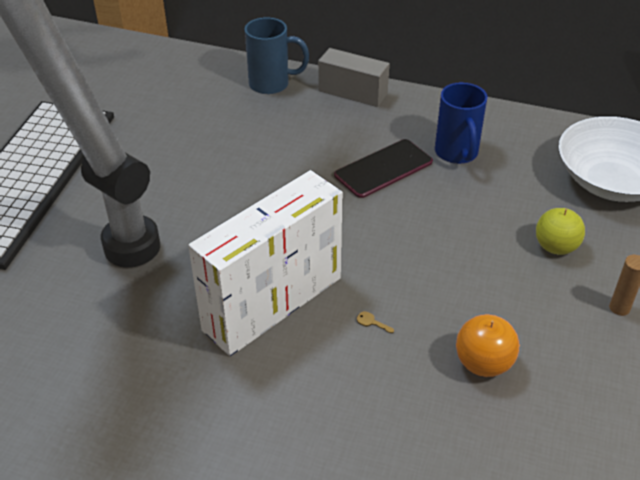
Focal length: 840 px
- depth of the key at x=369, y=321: 107 centimeters
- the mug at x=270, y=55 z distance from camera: 139 centimeters
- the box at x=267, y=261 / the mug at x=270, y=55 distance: 52 centimeters
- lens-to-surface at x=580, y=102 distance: 268 centimeters
